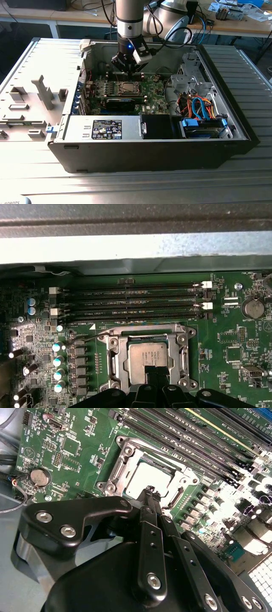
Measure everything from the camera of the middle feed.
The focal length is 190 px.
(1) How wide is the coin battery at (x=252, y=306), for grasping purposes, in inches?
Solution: 0.9 inches
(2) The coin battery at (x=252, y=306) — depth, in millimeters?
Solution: 200 millimeters
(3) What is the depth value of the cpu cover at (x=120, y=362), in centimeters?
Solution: 19.5 centimeters
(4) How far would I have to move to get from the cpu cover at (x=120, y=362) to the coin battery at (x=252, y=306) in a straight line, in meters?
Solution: 0.148 meters
